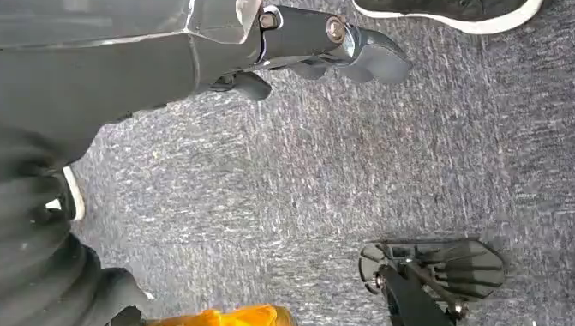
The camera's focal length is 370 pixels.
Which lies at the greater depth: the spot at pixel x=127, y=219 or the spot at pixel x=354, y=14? The spot at pixel x=127, y=219
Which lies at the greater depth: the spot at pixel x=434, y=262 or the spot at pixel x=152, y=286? The spot at pixel x=152, y=286
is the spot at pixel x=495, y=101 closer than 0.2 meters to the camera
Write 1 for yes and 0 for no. 0
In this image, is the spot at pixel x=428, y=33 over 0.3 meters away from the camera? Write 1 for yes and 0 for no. 1
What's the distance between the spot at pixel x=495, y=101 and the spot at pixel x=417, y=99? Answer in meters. 0.12 meters
